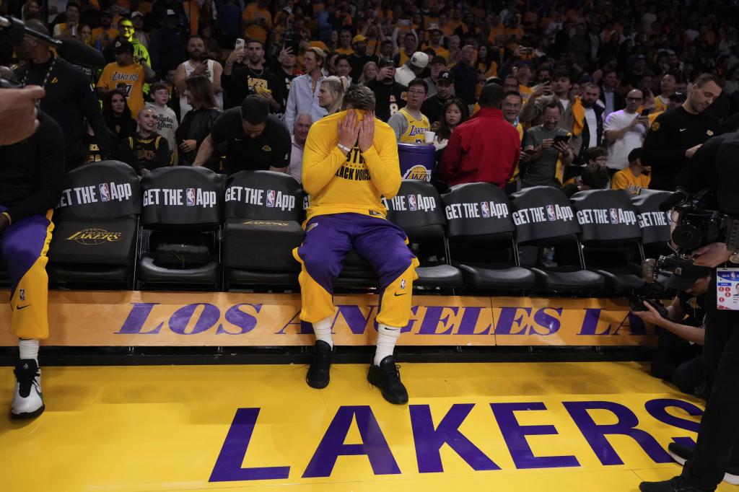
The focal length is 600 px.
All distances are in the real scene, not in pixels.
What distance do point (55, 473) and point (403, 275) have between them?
2118 mm

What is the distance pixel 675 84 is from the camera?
32.0 ft

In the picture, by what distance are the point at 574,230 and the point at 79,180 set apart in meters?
3.72

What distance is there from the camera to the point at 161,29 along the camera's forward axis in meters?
8.38

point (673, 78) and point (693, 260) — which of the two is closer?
point (693, 260)

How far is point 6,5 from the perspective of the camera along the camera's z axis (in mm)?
7891

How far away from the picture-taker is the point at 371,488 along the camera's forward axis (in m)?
2.88

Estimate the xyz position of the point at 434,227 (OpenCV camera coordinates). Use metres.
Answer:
(0.49, -0.14, 4.62)

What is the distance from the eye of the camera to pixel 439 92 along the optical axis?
734 cm

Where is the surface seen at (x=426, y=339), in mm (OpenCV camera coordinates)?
(406, 661, 4277)

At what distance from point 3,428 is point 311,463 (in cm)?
158

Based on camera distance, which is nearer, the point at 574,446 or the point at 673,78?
the point at 574,446

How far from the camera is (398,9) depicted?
11219mm

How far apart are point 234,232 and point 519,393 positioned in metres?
2.14

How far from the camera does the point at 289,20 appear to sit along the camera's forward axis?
32.0ft

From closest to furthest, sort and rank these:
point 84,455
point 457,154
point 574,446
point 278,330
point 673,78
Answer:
point 84,455
point 574,446
point 278,330
point 457,154
point 673,78

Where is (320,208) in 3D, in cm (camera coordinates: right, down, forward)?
(-34, -25, 414)

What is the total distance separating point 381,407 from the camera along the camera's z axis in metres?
3.59

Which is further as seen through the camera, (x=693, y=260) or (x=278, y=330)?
(x=278, y=330)

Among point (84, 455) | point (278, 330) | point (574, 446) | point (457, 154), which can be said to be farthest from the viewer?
point (457, 154)

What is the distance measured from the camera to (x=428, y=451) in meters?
3.23

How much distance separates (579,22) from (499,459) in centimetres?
1232

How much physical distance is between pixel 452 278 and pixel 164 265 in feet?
6.39
